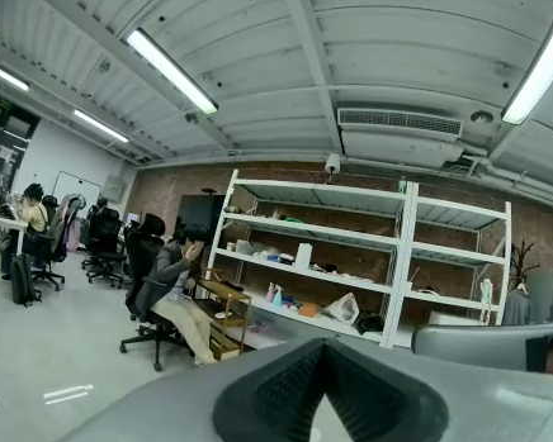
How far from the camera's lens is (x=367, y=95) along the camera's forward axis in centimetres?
164.1

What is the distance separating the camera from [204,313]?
150.7 centimetres

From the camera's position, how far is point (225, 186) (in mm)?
3237

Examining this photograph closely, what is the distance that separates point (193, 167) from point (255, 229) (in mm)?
2134

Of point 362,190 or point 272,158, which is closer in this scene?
point 362,190

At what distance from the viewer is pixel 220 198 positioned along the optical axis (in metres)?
2.581

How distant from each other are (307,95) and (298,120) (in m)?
0.472

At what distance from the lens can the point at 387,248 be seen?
1.793 meters

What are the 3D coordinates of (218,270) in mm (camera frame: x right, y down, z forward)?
(-648, 531, 2098)

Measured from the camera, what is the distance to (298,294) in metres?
2.222

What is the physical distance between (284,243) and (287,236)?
10.3 centimetres

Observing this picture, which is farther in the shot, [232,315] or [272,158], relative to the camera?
[272,158]

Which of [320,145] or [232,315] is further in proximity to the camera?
[320,145]

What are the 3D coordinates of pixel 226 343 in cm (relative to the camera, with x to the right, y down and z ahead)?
(-52.7, 115.0, 164.4)

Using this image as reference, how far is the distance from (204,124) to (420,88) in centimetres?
280.6

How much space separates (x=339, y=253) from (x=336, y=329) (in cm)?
93.9

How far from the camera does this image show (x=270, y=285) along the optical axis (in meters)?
1.853

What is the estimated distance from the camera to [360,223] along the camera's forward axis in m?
2.085

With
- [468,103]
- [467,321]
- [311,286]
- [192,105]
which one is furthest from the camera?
[192,105]

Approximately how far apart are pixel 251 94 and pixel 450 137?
2.140 meters

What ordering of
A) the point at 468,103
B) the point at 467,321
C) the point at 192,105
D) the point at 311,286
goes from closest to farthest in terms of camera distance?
the point at 467,321
the point at 468,103
the point at 311,286
the point at 192,105

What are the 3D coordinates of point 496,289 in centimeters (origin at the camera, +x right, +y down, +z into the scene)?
(235.6, 69.7, 115.0)

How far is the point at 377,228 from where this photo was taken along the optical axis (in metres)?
1.979
